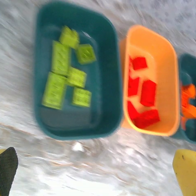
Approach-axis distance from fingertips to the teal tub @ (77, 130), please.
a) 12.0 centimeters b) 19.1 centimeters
b) 19.1 centimeters
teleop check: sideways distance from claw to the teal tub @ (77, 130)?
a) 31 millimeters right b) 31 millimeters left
b) 31 millimeters left
